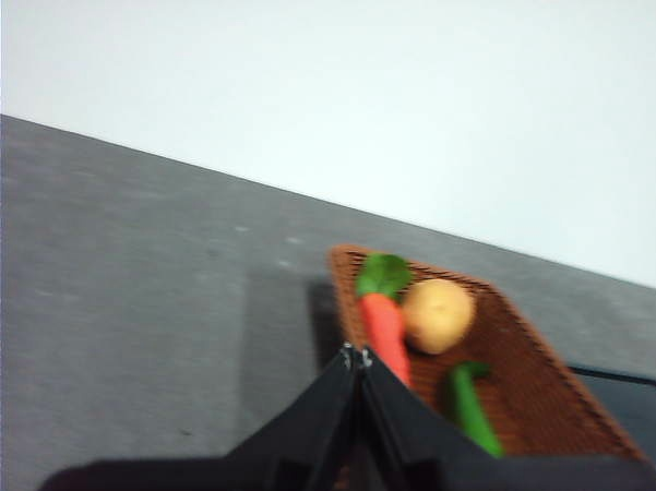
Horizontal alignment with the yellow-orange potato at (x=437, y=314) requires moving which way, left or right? To line up with the yellow-orange potato at (x=437, y=314), the gripper must shift right.
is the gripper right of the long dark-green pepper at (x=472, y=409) No.
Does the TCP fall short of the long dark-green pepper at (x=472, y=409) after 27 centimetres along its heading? No.
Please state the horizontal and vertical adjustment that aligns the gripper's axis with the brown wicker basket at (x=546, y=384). Aligning the claw with the brown wicker basket at (x=546, y=384) in the gripper's own frame takes 5.9 inches right and 6.4 inches down.
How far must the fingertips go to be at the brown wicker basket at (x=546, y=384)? The brown wicker basket at (x=546, y=384) sits 12.7 inches from the gripper's fingertips.
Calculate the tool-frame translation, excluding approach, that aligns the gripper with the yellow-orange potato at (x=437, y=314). Aligning the claw with the yellow-orange potato at (x=437, y=314) in the tool frame takes 2.6 inches right and 4.6 inches down.
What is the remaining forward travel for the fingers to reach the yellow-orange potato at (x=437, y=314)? Along the tool axis, the yellow-orange potato at (x=437, y=314) sits beyond the tool tip by 10.7 inches.
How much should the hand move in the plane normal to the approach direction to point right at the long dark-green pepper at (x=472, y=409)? The alignment correction needed for the long dark-green pepper at (x=472, y=409) in the gripper's frame is 3.1 inches right and 5.7 inches down.
